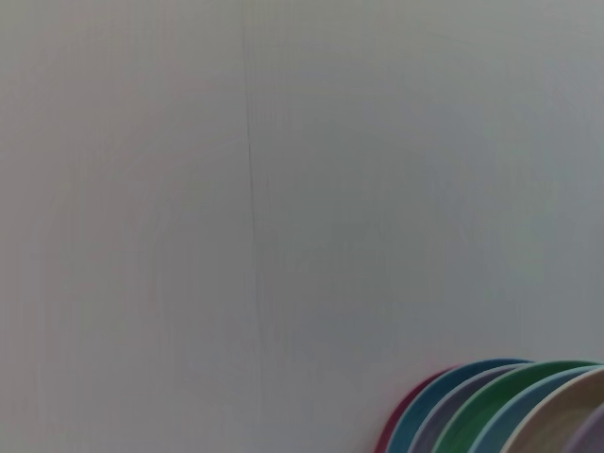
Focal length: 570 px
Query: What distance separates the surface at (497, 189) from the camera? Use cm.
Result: 45.0 centimetres
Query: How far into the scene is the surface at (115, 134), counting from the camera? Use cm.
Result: 43.1 centimetres
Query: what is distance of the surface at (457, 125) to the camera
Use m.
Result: 0.452 metres
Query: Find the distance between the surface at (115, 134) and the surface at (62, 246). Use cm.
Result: 9.1 centimetres
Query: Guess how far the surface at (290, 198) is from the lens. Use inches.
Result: 17.2 inches
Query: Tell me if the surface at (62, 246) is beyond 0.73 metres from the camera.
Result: No
